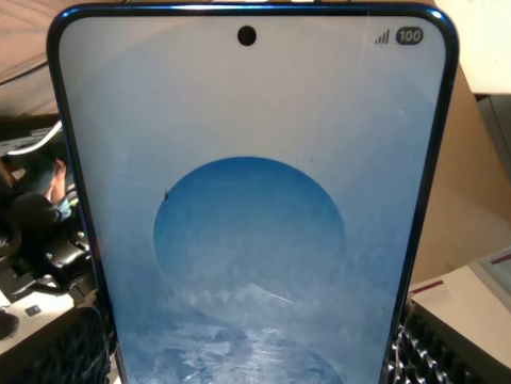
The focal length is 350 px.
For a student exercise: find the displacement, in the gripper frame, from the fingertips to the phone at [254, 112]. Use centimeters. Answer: Right by 0.1 cm, up by 5.5 cm and forward by 0.1 cm.
